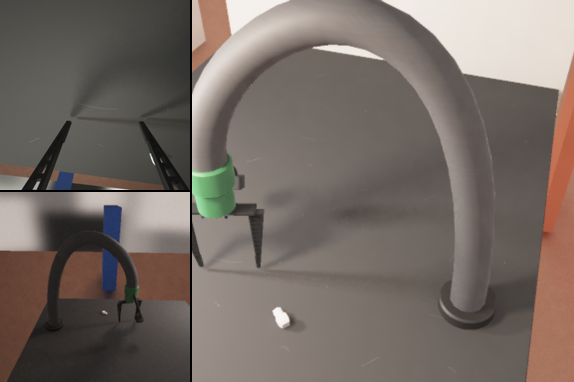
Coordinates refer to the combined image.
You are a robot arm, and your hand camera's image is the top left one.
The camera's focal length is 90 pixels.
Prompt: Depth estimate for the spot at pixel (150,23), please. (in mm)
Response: about 68 mm

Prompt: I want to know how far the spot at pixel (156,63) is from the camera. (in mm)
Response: about 83 mm

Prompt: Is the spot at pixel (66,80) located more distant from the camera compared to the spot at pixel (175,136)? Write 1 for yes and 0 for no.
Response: 0

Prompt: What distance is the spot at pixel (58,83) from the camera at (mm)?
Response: about 104 mm

